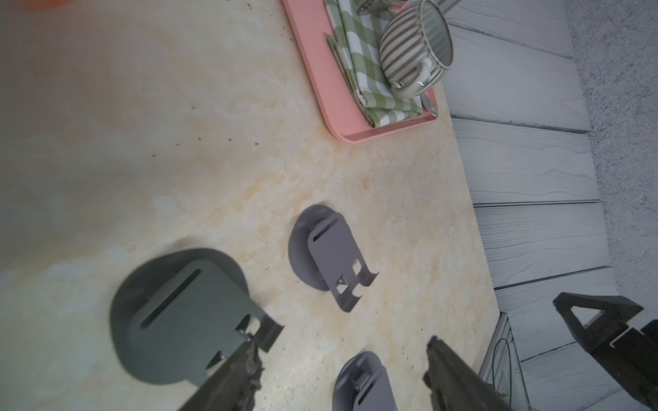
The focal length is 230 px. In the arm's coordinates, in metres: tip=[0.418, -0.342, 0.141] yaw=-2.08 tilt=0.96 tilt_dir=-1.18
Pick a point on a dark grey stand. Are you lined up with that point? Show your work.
Dark grey stand: pixel (178, 313)
Going straight down, the gripper lands at: (242, 315)
Gap right in the picture ≈ -0.041 m
Gap up in the picture ≈ 0.005 m
Picture right, in the arm's axes = (cos(yaw), sin(yaw)) = (cos(-2.08), sin(-2.08)) = (-0.487, -0.873)
Picture up, in the arm's axes = (-sin(yaw), cos(yaw)) = (0.873, -0.487)
Move = gap right · picture right + gap up · picture up = -0.041 · (-0.487, -0.873) + 0.005 · (0.873, -0.487) = (0.024, 0.033) m
Goal = tip + move = (0.418, -0.342) + (0.024, 0.033) = (0.442, -0.309) m
Distance to move = √(0.024² + 0.033²) = 0.041 m
Lined up (within 0.02 m)? 0.041 ≥ 0.02, so no
